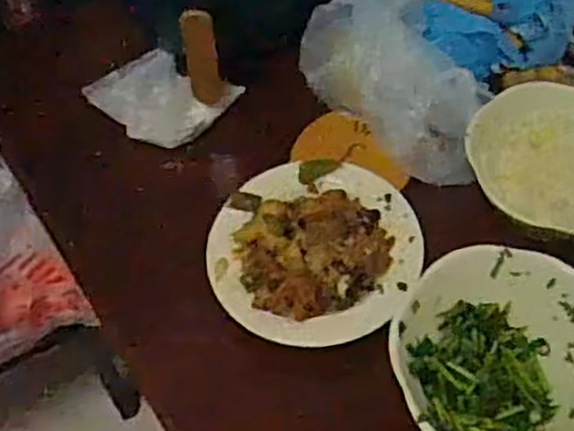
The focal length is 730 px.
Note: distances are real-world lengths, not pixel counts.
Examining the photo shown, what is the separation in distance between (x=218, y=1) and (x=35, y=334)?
519 mm

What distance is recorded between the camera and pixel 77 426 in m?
1.45

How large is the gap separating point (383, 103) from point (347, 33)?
0.09m

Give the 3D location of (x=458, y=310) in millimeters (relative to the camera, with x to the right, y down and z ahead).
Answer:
(156, 86, 655)

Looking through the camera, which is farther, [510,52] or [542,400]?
[510,52]

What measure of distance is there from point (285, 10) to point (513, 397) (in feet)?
1.67

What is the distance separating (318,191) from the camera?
76.8cm

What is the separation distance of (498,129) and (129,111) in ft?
1.37

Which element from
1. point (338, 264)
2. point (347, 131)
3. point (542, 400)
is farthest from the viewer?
point (347, 131)

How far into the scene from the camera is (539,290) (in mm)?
646

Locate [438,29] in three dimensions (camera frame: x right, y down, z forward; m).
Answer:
(0.182, -0.225, 0.847)

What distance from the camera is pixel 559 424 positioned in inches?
24.44

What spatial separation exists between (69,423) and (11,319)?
472mm

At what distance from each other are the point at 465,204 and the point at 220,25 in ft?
1.19

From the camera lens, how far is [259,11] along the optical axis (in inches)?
34.13

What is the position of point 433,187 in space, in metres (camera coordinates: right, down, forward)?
(0.163, -0.030, 0.793)

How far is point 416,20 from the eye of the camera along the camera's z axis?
80.5 centimetres

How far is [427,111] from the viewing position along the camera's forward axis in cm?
77.6

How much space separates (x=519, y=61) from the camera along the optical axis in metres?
0.84

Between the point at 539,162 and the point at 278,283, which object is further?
the point at 539,162

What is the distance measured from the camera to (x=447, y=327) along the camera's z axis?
65.0 centimetres

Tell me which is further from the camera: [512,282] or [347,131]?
[347,131]

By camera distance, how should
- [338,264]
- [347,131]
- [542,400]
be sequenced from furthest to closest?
1. [347,131]
2. [338,264]
3. [542,400]
